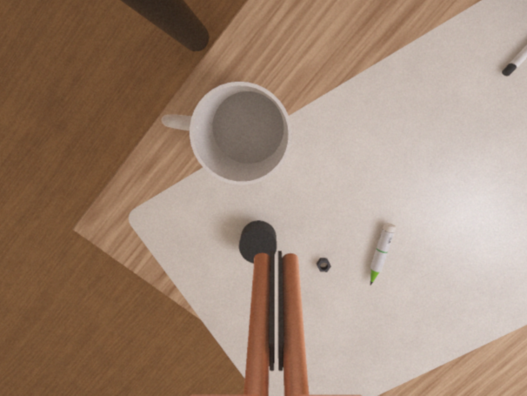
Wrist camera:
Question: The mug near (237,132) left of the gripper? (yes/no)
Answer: Yes.

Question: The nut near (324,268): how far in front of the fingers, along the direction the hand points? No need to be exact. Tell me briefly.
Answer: Around 21 cm to go.

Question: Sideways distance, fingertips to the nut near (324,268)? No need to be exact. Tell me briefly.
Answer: Around 6 cm to the right.

